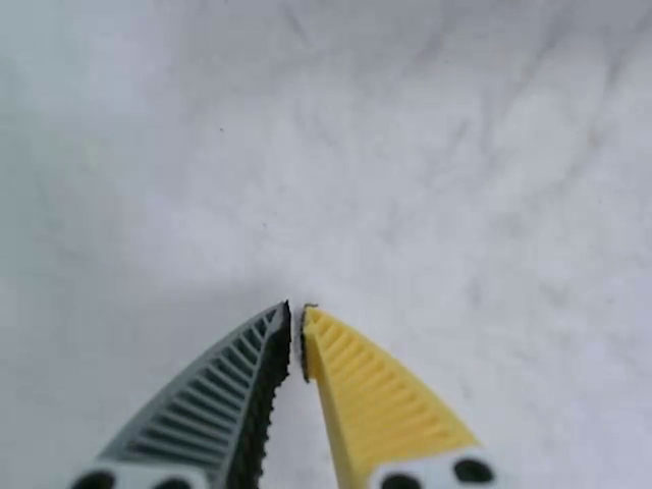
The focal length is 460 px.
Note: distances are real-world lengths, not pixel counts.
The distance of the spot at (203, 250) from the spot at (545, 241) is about 9.9 cm.
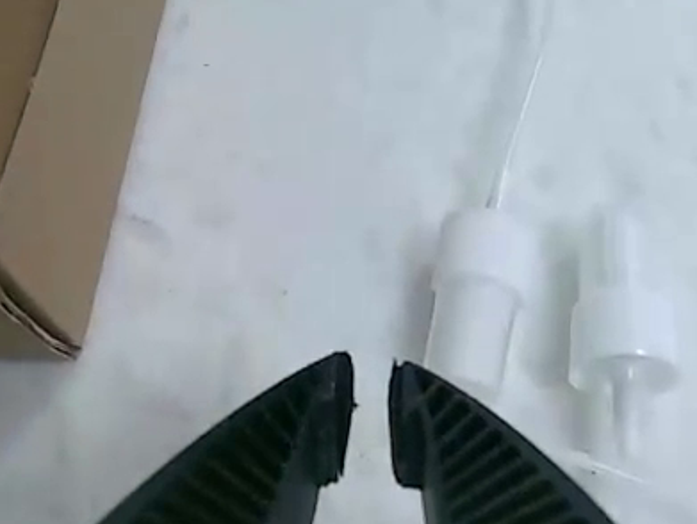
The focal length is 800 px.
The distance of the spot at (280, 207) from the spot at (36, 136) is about 6.6 cm.
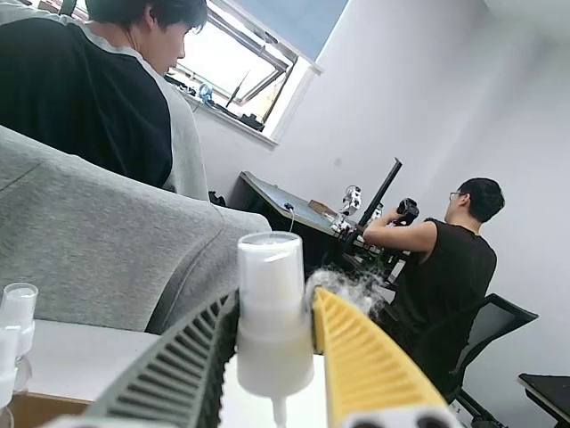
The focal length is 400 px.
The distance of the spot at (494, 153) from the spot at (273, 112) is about 165.1 cm.
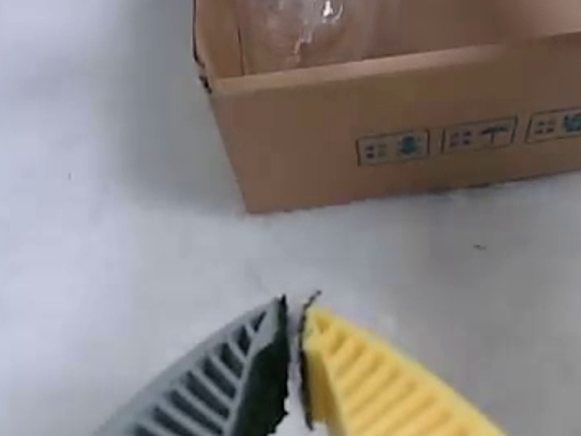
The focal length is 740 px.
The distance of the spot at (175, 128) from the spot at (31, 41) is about 7.5 cm.
